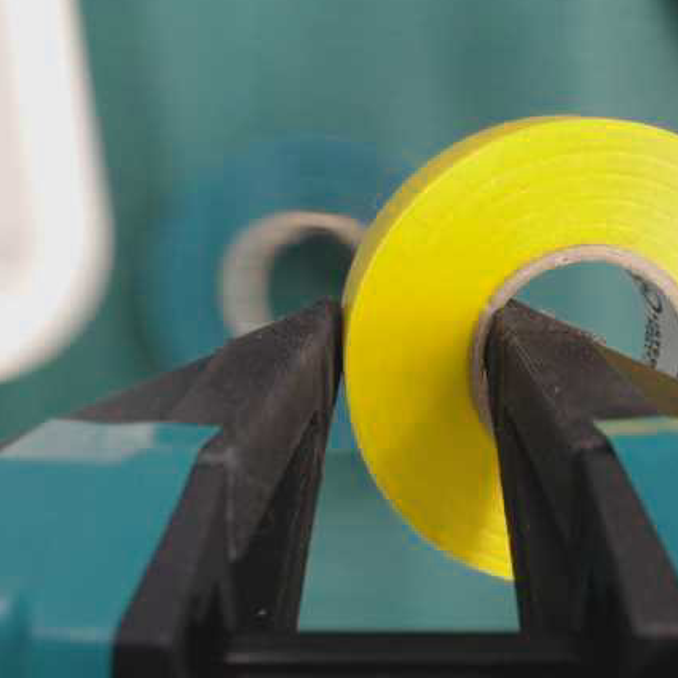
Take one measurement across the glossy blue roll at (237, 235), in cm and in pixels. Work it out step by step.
Actual size ≈ 6.6 cm
Endpoints: (143, 315), (348, 142)
Size in pixels = √((348 − 143)² + (315 − 142)²) = 268 px
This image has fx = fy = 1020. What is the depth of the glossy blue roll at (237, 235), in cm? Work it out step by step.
Distance = focal length × actual size ÷ size in pixels = 1020 × 6.6 ÷ 268 = 25.1 cm
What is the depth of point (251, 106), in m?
0.25
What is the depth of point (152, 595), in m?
0.07
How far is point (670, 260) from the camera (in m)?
0.14
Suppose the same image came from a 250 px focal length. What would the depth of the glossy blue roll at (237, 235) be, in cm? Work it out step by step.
Distance = focal length × actual size ÷ size in pixels = 250 × 6.6 ÷ 268 = 6.2 cm
